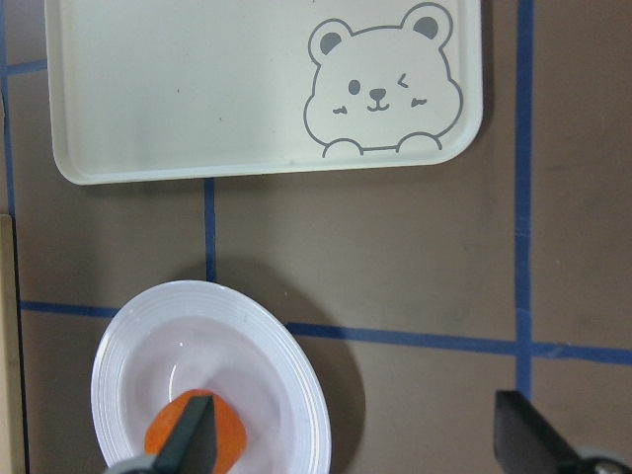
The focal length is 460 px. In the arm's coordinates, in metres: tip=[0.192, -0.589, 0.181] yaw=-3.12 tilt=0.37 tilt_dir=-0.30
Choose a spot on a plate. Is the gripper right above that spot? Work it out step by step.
Plate: at (188, 335)
Spot straight below the gripper: (424, 317)
Offset right in the image ≈ -0.190 m
Offset up in the image ≈ -0.021 m
Image right, in the arm's axes = (cos(yaw), sin(yaw)) = (cos(-3.12), sin(-3.12)) = (-1.000, -0.022)
Image up, in the arm's axes = (-sin(yaw), cos(yaw)) = (0.022, -1.000)
Move = offset right × image right + offset up × image up = -0.190 × (-1.000, -0.022) + (-0.021) × (0.022, -1.000) = (0.190, 0.025) m
Target = tip + move = (0.192, -0.589) + (0.190, 0.025) = (0.382, -0.564) m
Distance to move = √(0.190² + 0.025²) = 0.192 m
Lined up (within 0.02 m)? 0.192 ≥ 0.02, so no
